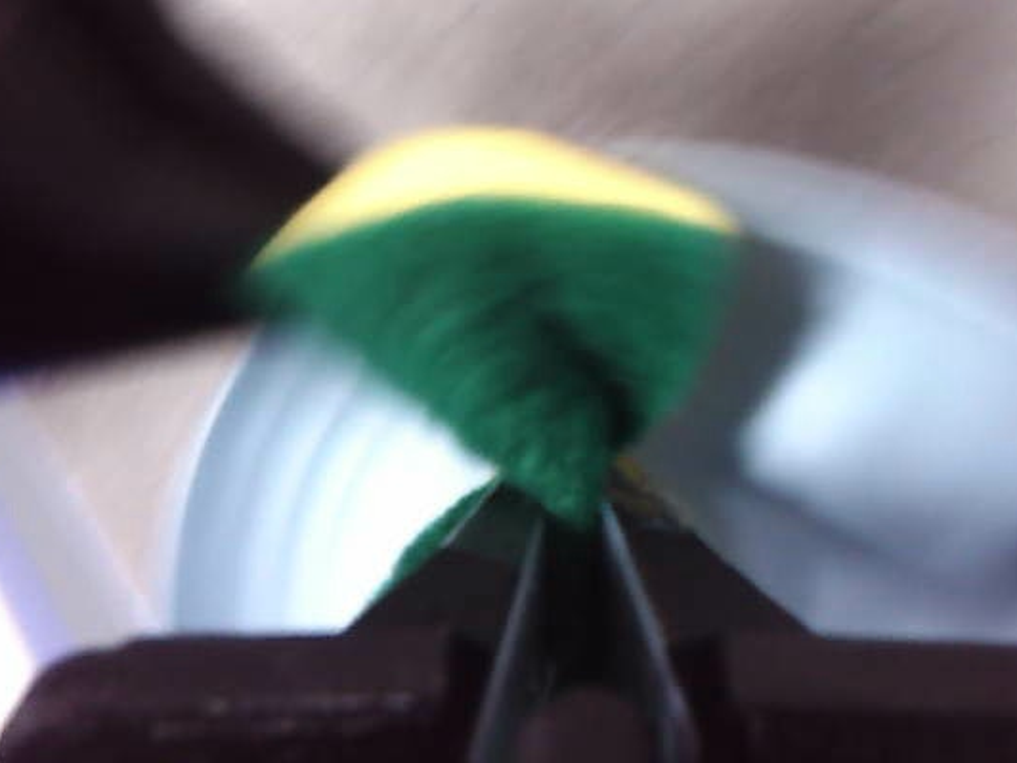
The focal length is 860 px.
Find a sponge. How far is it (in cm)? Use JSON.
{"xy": [524, 280], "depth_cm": 13.2}
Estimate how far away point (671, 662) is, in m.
0.073
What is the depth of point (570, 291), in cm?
13.3
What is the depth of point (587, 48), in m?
0.312
